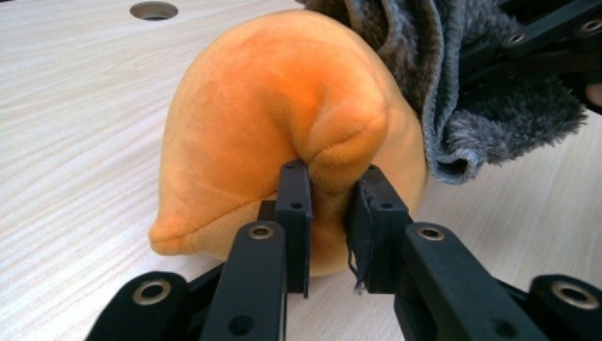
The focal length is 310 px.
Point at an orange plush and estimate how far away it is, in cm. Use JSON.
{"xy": [288, 95], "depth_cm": 9.3}
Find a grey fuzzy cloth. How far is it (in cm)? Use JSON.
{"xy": [483, 131], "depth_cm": 13.5}
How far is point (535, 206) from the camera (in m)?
0.227
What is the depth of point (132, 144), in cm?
21.1
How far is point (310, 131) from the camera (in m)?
0.093
